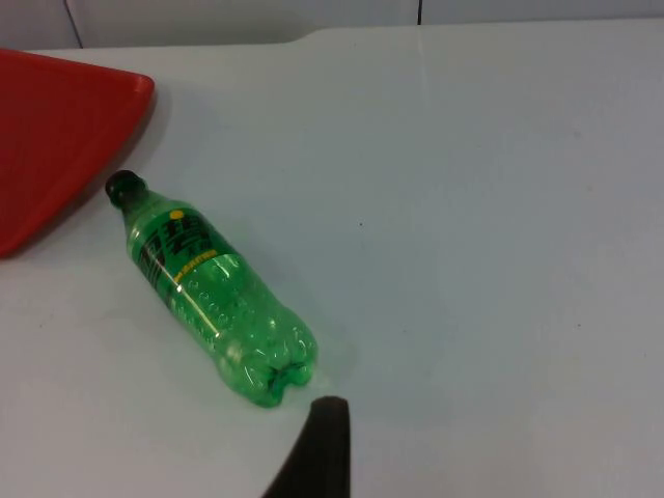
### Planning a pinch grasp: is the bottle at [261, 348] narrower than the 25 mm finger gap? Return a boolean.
False

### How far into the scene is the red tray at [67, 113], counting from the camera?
634 mm.

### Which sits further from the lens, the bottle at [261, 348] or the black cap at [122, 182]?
The black cap.

